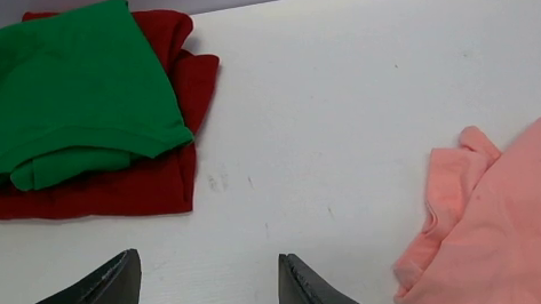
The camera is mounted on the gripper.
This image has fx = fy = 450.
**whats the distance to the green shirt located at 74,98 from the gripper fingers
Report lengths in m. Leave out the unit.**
0.356

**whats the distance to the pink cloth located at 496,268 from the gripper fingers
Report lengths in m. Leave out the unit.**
0.338

